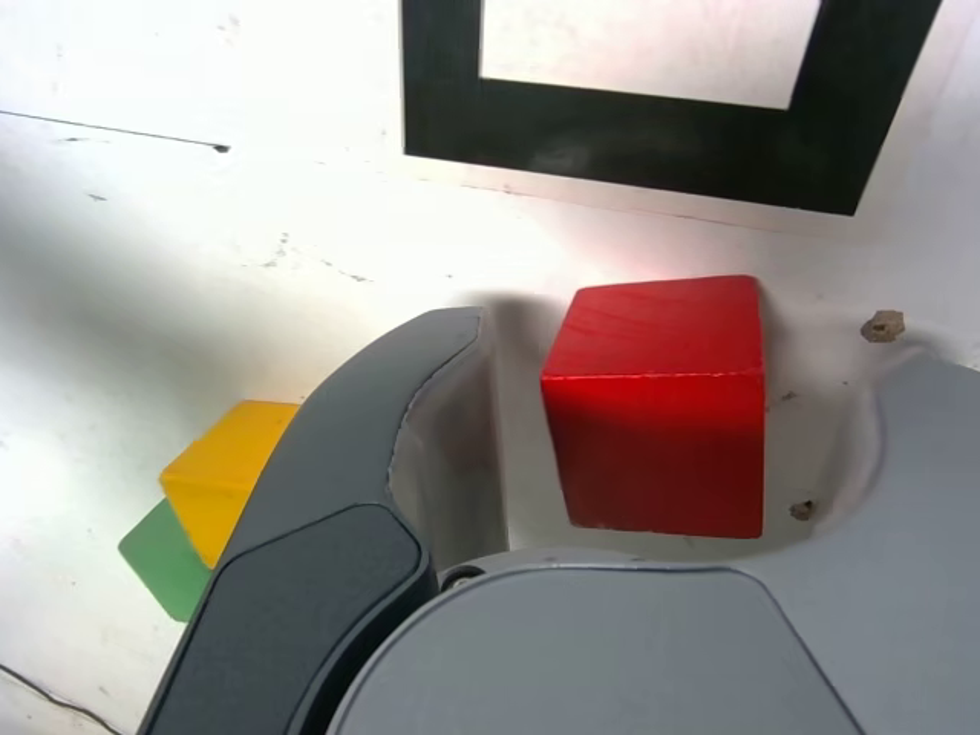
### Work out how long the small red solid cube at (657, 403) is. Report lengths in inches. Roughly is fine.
close to 2 in

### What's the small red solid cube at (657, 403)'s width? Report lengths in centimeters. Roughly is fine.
Around 4 cm, I'd say.

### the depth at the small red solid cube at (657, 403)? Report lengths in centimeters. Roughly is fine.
11 cm.

